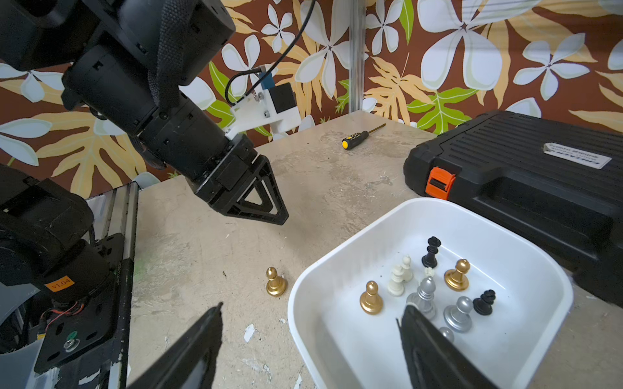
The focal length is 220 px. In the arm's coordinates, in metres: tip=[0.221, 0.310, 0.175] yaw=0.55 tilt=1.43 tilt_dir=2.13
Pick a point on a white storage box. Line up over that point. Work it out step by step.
White storage box: at (349, 345)
Where the gripper would land: below the image
Error right in the image ≈ 0.025 m
Error up in the image ≈ 0.055 m
Image right, in the arm's axes = (cos(yaw), sin(yaw)) = (cos(0.55), sin(0.55)) = (0.853, 0.523)
Image up, in the arm's axes = (-sin(yaw), cos(yaw)) = (-0.523, 0.853)
Move = error right × image right + error up × image up = 0.025 × (0.853, 0.523) + 0.055 × (-0.523, 0.853) = (-0.007, 0.060) m
Target = tip + move = (0.221, 0.310) + (-0.007, 0.060) = (0.214, 0.370) m
Distance to move = √((-0.007)² + 0.060²) = 0.060 m
Lined up before the move (within 0.02 m)? 0.060 ≥ 0.02, so no
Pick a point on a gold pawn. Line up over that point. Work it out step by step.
Gold pawn: at (455, 277)
Where the gripper would land: below the image
Error right in the image ≈ 0.158 m
Error up in the image ≈ 0.112 m
Image right, in the arm's axes = (cos(yaw), sin(yaw)) = (cos(0.55), sin(0.55)) = (0.853, 0.523)
Image up, in the arm's axes = (-sin(yaw), cos(yaw)) = (-0.523, 0.853)
Move = error right × image right + error up × image up = 0.158 × (0.853, 0.523) + 0.112 × (-0.523, 0.853) = (0.076, 0.178) m
Target = tip + move = (0.221, 0.310) + (0.076, 0.178) = (0.297, 0.488) m
Distance to move = √(0.076² + 0.178²) = 0.194 m
Lined up before the move (within 0.02 m)? 0.194 ≥ 0.02, so no
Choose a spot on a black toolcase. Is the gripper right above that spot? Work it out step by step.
Black toolcase: at (555, 199)
Where the gripper would land: below the image
Error right in the image ≈ 0.292 m
Error up in the image ≈ 0.169 m
Image right, in the arm's axes = (cos(yaw), sin(yaw)) = (cos(0.55), sin(0.55)) = (0.853, 0.523)
Image up, in the arm's axes = (-sin(yaw), cos(yaw)) = (-0.523, 0.853)
Move = error right × image right + error up × image up = 0.292 × (0.853, 0.523) + 0.169 × (-0.523, 0.853) = (0.161, 0.297) m
Target = tip + move = (0.221, 0.310) + (0.161, 0.297) = (0.382, 0.607) m
Distance to move = √(0.161² + 0.297²) = 0.338 m
Lined up (within 0.02 m)? 0.338 ≥ 0.02, so no
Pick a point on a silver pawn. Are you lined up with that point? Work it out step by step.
Silver pawn: at (457, 318)
Where the gripper would land: below the image
Error right in the image ≈ 0.139 m
Error up in the image ≈ 0.070 m
Image right, in the arm's axes = (cos(yaw), sin(yaw)) = (cos(0.55), sin(0.55)) = (0.853, 0.523)
Image up, in the arm's axes = (-sin(yaw), cos(yaw)) = (-0.523, 0.853)
Move = error right × image right + error up × image up = 0.139 × (0.853, 0.523) + 0.070 × (-0.523, 0.853) = (0.082, 0.132) m
Target = tip + move = (0.221, 0.310) + (0.082, 0.132) = (0.303, 0.442) m
Distance to move = √(0.082² + 0.132²) = 0.155 m
Lined up (within 0.02 m)? 0.155 ≥ 0.02, so no
